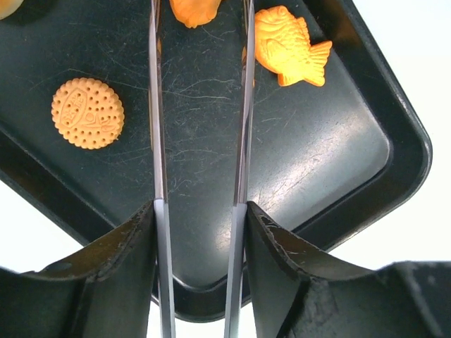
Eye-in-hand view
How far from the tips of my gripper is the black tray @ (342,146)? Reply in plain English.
I'd put it at 13.7 centimeters.
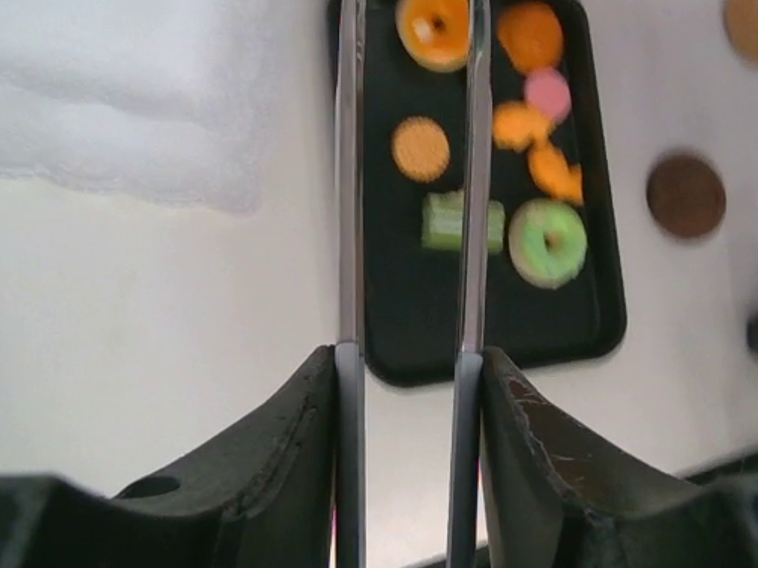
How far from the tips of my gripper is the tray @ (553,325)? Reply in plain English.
I'd put it at 44.1 centimeters.
